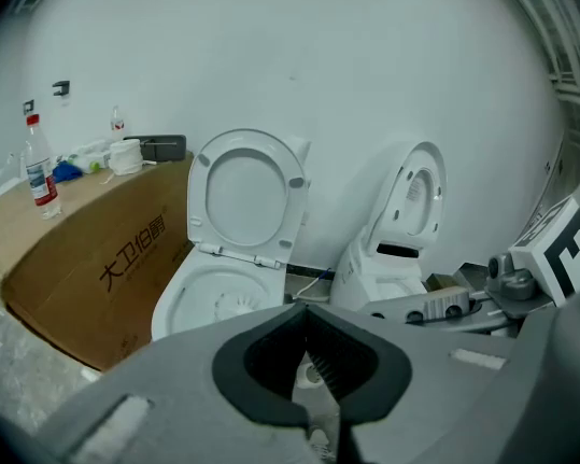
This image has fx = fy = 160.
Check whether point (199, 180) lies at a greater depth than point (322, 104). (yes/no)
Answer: No.
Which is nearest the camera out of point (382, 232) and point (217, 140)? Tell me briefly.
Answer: Should be point (217, 140).
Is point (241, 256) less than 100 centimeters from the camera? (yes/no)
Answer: Yes.
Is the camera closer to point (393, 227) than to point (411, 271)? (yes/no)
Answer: Yes.
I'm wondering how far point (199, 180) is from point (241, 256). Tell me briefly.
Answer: Around 28.6 centimeters.
